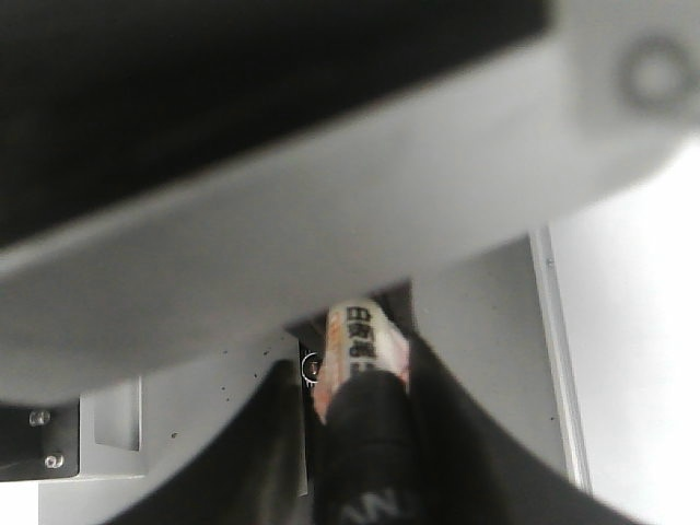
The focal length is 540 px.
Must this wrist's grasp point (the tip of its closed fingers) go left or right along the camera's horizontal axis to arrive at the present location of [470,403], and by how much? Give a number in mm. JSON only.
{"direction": "right", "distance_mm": 18}

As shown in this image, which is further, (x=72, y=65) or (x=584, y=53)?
(x=584, y=53)

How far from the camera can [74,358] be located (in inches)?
4.99

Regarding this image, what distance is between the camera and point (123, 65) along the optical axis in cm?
8.7

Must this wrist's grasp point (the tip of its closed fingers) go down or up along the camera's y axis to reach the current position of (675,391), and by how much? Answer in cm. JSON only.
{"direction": "down", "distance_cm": 4.6}

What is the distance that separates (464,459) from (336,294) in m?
0.060

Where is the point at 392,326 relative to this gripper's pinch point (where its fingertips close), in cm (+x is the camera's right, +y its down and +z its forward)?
(1.0, -1.1, 3.2)

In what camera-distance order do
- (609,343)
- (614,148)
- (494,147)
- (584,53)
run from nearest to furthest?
(494,147) < (584,53) < (614,148) < (609,343)

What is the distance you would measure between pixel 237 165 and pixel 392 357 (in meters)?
0.062

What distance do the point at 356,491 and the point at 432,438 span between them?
0.60 inches

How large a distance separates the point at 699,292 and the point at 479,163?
250mm

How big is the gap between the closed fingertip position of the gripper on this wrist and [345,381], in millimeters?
5

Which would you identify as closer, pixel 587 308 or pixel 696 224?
pixel 696 224

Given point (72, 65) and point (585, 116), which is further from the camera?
point (585, 116)

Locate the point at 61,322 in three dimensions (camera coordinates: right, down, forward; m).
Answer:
(-0.061, 0.015, 0.116)

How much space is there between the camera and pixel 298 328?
0.164m

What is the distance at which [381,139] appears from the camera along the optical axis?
101 mm

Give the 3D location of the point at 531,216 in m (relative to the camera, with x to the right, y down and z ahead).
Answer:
(0.041, -0.007, 0.119)

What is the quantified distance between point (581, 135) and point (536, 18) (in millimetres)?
39

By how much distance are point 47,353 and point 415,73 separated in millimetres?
101

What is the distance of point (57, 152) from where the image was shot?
0.305 ft

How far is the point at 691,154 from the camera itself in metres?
0.302

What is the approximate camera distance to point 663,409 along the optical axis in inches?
12.02

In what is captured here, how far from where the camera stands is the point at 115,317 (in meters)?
0.119

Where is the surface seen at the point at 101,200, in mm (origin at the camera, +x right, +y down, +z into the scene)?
(-45, -9, 100)

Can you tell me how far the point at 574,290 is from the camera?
0.364m

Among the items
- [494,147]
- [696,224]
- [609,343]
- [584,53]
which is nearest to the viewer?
[494,147]
